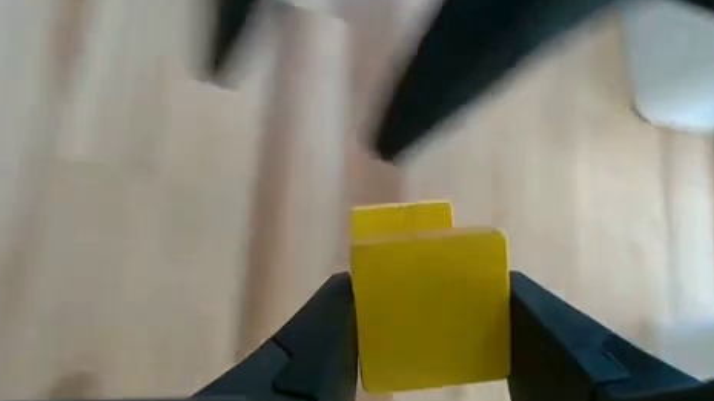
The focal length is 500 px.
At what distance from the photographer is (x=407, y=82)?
0.368 feet

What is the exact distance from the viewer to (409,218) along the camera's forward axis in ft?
0.338

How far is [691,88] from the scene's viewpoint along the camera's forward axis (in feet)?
1.119

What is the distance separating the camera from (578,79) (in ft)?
1.217

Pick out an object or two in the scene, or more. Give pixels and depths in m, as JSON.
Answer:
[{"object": "yellow block", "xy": [432, 309], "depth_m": 0.091}]

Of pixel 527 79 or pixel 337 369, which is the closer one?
pixel 337 369

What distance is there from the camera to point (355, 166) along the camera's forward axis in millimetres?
288

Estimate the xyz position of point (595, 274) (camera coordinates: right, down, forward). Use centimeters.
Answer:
(16.5, 5.1, 33.7)

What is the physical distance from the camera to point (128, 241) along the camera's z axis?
23.7 cm

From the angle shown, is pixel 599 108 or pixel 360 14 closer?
pixel 360 14

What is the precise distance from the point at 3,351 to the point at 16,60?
0.130m

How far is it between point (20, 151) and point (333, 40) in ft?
0.561

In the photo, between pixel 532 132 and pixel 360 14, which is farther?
pixel 532 132

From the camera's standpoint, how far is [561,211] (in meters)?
0.337

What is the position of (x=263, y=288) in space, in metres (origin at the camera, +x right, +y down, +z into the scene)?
(-0.047, 0.045, 0.255)

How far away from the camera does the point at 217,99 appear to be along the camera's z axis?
0.874 feet

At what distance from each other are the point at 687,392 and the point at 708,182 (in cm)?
44.8

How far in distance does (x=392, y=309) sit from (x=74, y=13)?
241 mm
